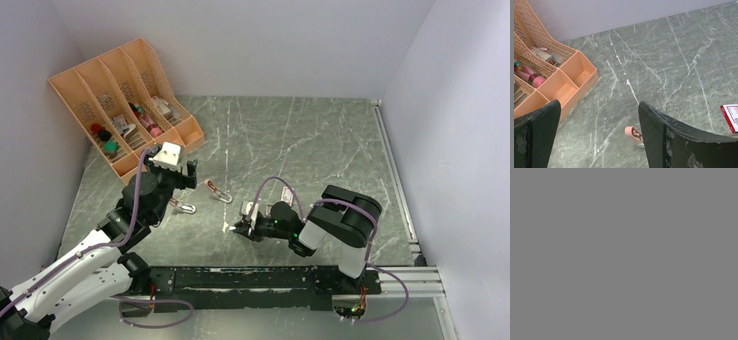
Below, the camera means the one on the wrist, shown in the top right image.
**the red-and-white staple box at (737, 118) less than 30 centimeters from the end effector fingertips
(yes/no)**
no

